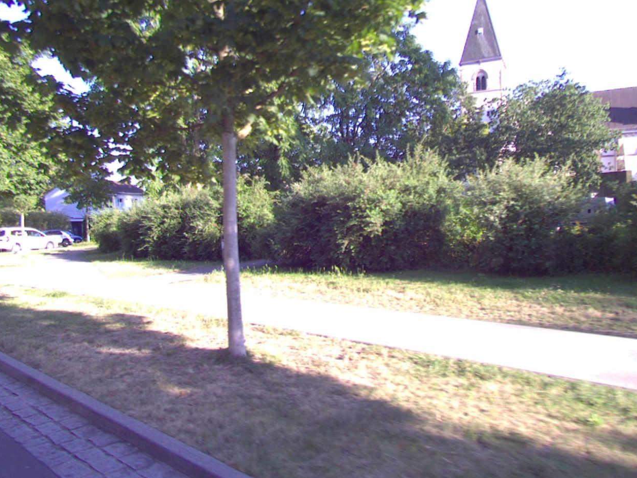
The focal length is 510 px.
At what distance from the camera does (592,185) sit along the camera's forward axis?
901 cm

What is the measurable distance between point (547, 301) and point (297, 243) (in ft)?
21.0

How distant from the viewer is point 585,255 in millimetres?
9600

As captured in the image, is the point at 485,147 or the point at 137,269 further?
the point at 485,147

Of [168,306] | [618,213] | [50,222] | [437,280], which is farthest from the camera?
[50,222]

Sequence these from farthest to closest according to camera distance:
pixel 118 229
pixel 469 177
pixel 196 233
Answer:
pixel 118 229
pixel 196 233
pixel 469 177

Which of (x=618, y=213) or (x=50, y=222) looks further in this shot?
(x=50, y=222)

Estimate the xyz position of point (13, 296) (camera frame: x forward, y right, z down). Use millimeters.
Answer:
(11695, -6903, 1271)

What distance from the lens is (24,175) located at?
67.1ft

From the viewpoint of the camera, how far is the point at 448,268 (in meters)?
11.2

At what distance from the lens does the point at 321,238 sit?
11757 mm

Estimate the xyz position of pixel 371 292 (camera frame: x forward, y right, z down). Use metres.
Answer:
(9.47, 0.97, 0.95)

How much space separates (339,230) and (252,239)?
225 inches

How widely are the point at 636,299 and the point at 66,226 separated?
61141 millimetres

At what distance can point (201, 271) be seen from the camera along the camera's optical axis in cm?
1555

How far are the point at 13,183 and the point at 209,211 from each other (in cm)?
891

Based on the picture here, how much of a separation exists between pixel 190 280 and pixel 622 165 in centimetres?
7453

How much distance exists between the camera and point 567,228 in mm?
9867

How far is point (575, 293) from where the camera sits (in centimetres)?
792

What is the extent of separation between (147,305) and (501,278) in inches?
267

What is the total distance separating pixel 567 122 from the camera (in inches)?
1579

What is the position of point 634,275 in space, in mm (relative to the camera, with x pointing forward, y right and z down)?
(8981, 5522, 621)

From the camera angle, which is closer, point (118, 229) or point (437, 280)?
point (437, 280)
